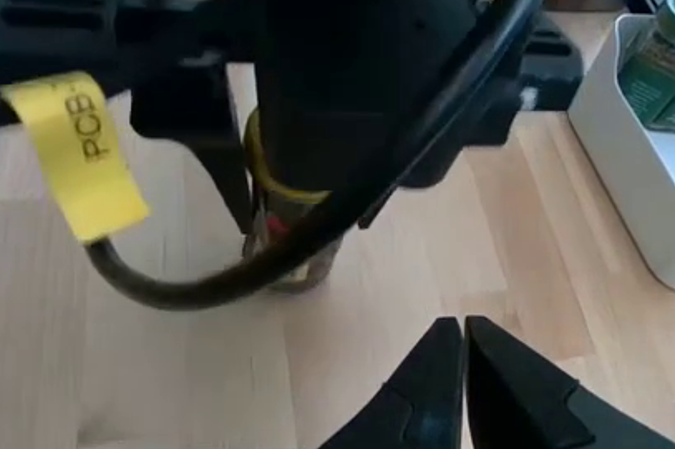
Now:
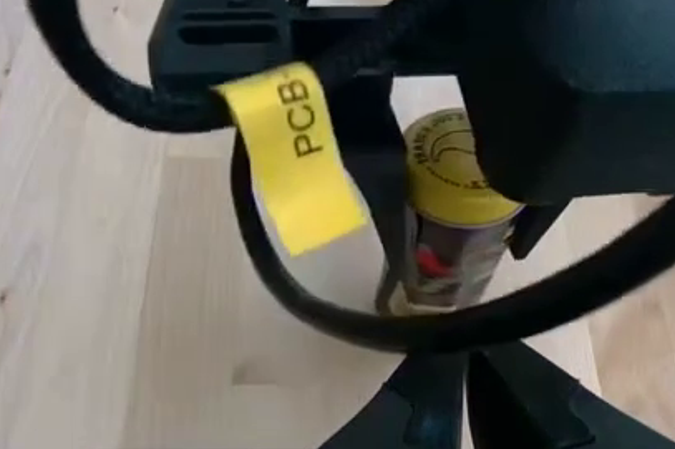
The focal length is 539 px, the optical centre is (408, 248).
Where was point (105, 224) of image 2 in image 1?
out of view
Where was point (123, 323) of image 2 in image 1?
out of view
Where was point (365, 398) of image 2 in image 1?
[228, 443]
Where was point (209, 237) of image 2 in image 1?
[45, 287]
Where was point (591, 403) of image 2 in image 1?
on the gripper
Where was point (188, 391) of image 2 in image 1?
out of view
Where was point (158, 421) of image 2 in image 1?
out of view
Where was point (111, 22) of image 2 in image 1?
out of view
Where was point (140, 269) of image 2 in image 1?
out of view
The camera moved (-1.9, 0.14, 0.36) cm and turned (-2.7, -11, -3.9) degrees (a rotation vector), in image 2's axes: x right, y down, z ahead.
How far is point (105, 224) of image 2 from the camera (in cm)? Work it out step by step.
Same point in image 1: out of view, so can't triangulate
Depth: about 28.1 cm
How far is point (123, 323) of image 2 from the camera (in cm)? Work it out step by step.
Same point in image 1: out of view, so can't triangulate
Depth: about 26.1 cm
